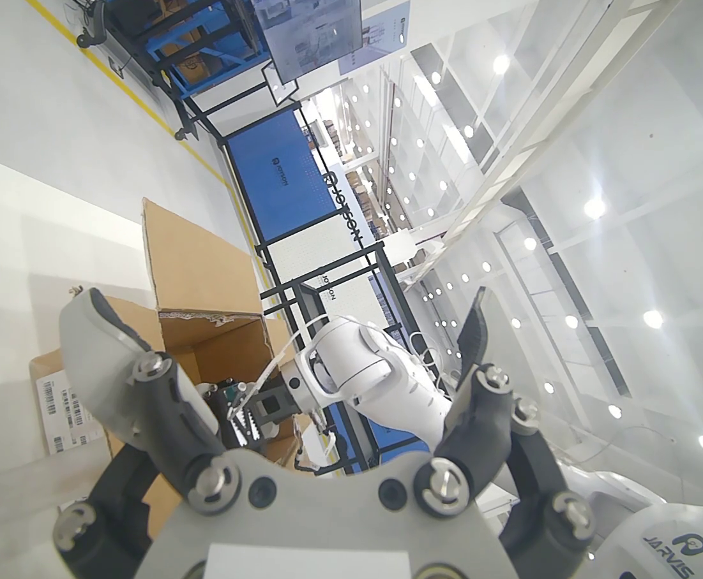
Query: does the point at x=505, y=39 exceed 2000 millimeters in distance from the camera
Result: yes
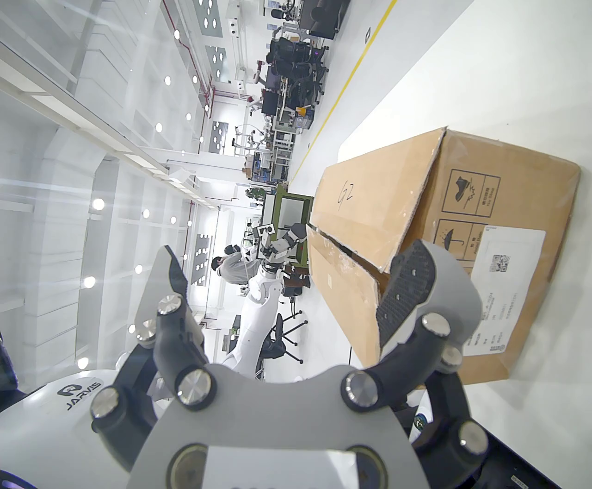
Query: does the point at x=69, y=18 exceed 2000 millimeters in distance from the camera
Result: yes
